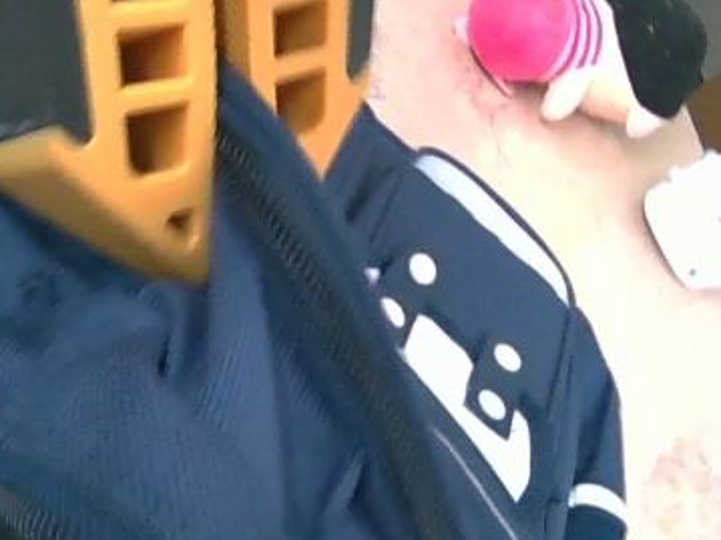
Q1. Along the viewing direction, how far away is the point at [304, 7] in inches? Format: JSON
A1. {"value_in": 4.5}

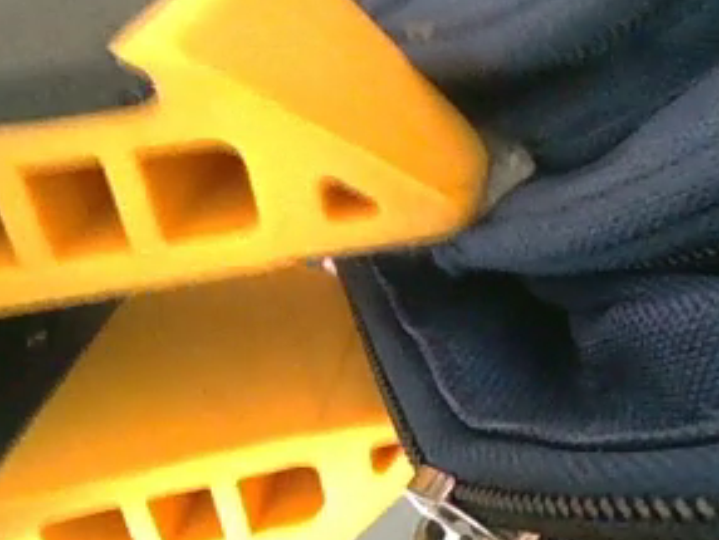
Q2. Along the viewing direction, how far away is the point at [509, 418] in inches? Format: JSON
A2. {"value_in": 3.5}

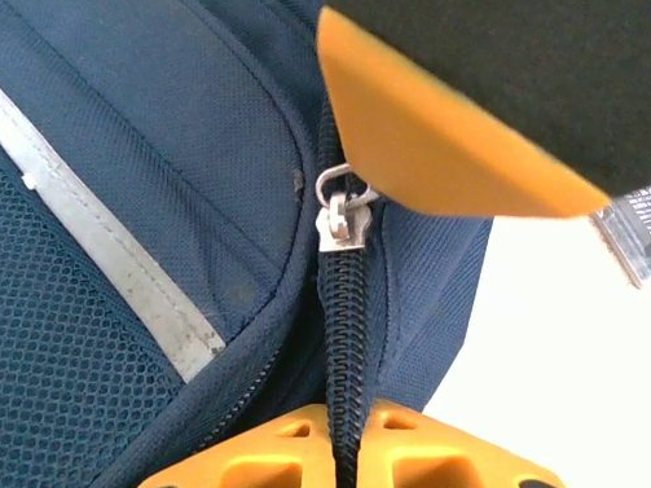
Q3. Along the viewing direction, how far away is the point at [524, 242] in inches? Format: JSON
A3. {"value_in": 8.4}

